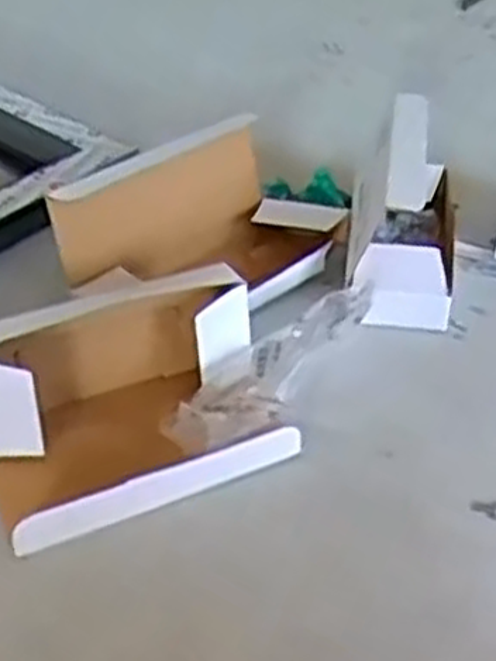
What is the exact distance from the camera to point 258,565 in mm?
681

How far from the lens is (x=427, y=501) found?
75.0 centimetres

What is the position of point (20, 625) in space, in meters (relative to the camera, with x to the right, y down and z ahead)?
(-0.145, 0.189, 0.662)

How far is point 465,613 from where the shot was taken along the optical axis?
0.680 m

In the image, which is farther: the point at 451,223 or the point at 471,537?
the point at 451,223

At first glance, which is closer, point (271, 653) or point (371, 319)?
point (271, 653)

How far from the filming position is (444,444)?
2.578 feet

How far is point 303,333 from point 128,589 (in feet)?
0.893

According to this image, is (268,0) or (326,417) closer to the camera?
(326,417)

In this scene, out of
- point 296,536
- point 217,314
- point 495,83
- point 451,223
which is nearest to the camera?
point 296,536

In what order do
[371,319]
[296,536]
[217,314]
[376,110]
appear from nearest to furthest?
[296,536] < [217,314] < [371,319] < [376,110]

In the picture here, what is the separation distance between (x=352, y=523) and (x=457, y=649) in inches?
4.58

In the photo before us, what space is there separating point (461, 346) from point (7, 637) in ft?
1.471

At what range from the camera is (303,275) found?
2.922 feet

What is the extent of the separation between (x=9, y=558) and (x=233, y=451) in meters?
0.168

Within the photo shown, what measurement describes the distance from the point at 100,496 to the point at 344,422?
20.6 cm

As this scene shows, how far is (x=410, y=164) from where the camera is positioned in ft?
3.203

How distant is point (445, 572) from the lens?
70.9 centimetres

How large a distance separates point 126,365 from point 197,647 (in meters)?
0.260

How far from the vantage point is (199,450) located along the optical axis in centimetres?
73.4

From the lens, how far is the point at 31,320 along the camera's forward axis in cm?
76.1

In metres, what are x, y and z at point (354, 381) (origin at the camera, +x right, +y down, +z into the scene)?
(0.089, 0.042, 0.826)

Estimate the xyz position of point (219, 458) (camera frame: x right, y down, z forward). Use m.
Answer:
(-0.020, 0.092, 0.721)
